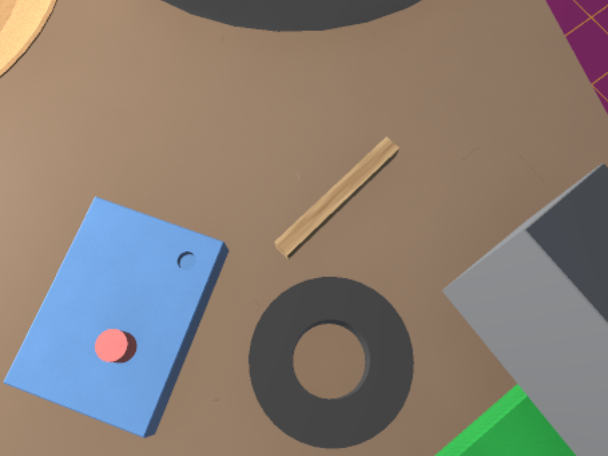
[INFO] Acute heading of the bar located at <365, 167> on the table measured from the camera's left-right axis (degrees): 44
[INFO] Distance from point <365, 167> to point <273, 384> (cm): 10.6
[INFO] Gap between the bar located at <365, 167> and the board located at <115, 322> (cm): 2.2
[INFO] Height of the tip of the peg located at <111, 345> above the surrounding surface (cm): 1.4
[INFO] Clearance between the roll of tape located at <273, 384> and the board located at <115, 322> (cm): 2.6
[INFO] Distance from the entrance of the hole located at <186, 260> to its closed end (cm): 0.6
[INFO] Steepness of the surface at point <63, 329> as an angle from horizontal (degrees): 0
